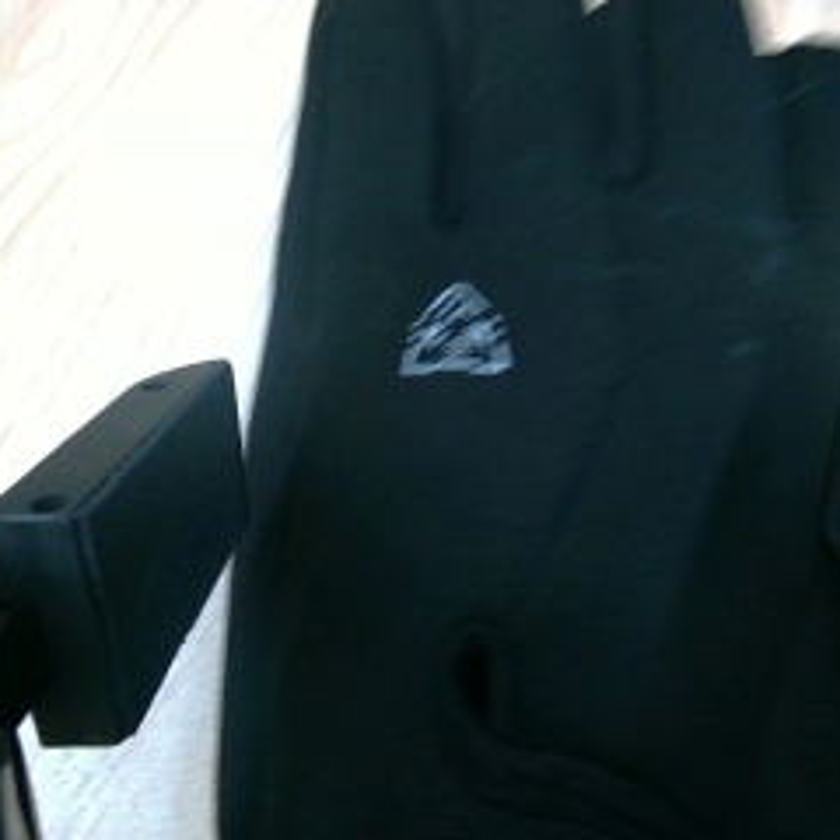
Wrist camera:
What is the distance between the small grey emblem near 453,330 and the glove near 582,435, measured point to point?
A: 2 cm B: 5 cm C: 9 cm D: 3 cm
D
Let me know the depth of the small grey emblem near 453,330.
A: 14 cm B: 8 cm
A
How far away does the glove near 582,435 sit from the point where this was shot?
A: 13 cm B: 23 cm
A
